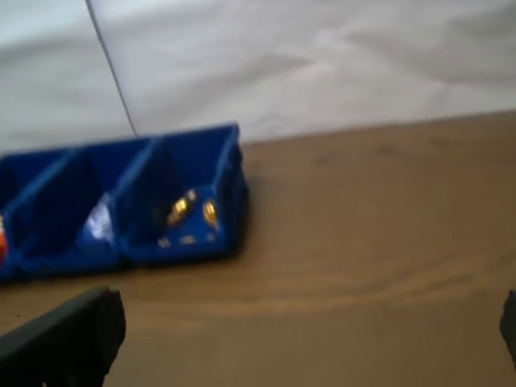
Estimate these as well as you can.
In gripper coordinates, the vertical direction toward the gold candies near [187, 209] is down.
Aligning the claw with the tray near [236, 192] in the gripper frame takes 3.6 inches left and 6.1 inches down.
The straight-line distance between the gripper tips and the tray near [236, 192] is 13.4 inches.
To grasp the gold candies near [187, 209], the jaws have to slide left.
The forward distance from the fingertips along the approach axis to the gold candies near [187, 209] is 12.6 inches.
